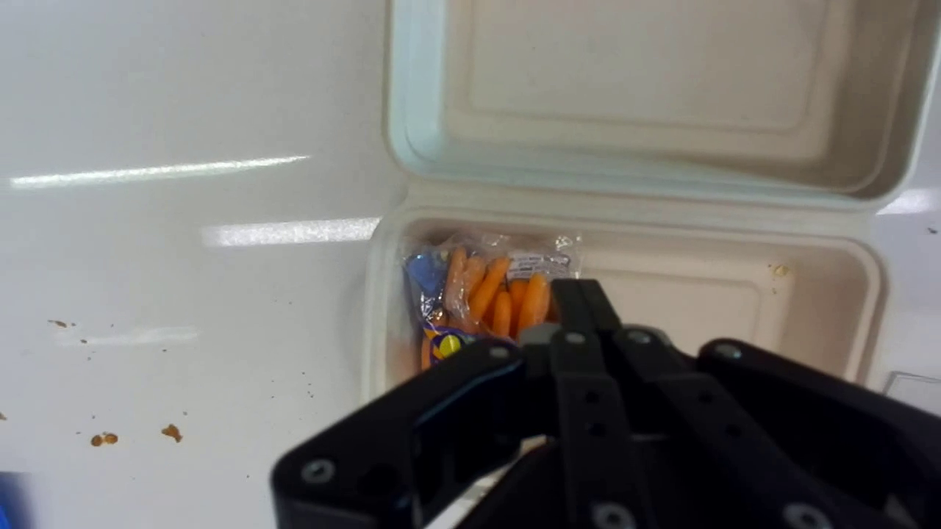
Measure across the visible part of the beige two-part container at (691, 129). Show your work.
Real size ≈ 21.0 cm
Opposite edges: (405, 199), (889, 199)
Apparent size = 889 - 405 = 484 px
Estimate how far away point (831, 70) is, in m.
0.252
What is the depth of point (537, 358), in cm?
12.5
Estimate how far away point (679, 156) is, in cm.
26.3
